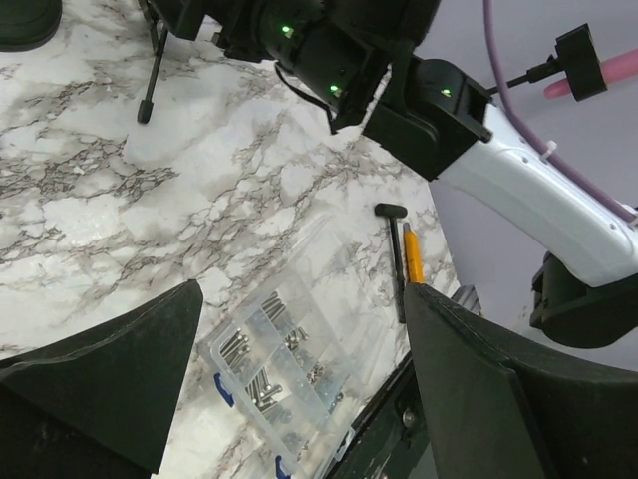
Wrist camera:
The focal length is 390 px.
how far away is pixel x=165, y=173 from the camera in this shot
Answer: 38.6 cm
For pixel x=468, y=97 and pixel x=323, y=213, whose distance to the camera is larger?
Answer: pixel x=323, y=213
What depth does the camera see pixel x=115, y=464 at?
Answer: 8.6 cm
How far off is pixel x=379, y=262 from whoever took this picture?
Answer: 64.1 cm
Next: pixel x=199, y=209 or pixel x=76, y=380, which is closer to the camera?
Answer: pixel x=76, y=380
